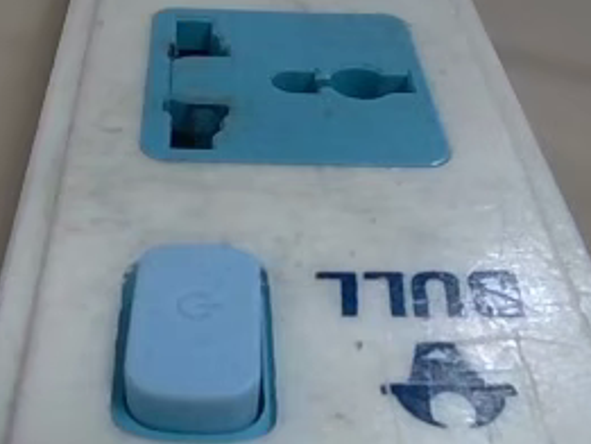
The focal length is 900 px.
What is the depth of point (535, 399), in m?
0.071
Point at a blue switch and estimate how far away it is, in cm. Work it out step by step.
Pixel: (191, 365)
Edges: (121, 343), (268, 343)
Span in pixels = 268 − 121 = 147 px
Physical span ≈ 1.2 cm
Depth = focal length × physical span / span in pixels = 900 × 1.2 / 147 = 7.3 cm
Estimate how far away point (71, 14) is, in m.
0.120
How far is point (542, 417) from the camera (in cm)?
6.9
